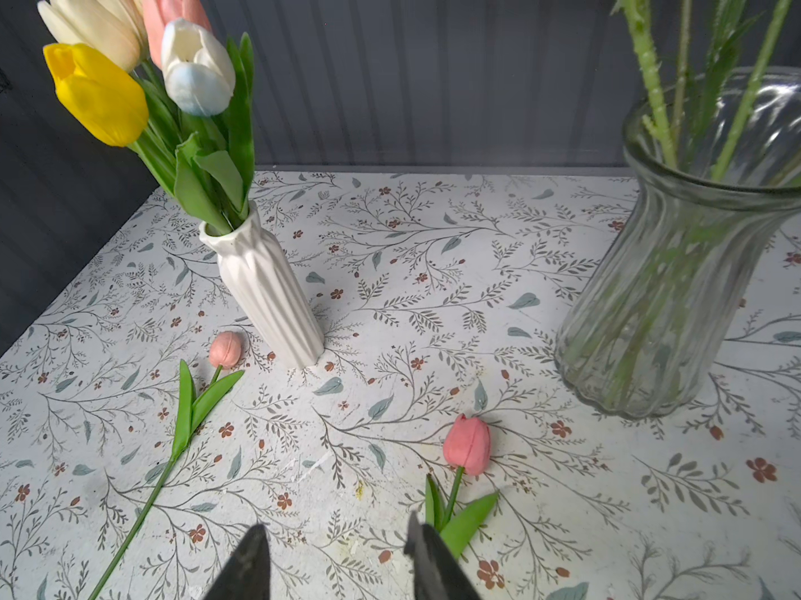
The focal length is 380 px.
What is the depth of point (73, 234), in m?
0.694
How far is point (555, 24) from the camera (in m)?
0.407
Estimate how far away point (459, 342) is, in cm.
39.6
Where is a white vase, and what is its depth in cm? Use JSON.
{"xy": [258, 276], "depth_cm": 32.6}
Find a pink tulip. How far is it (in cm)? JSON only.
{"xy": [468, 445], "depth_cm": 30.5}
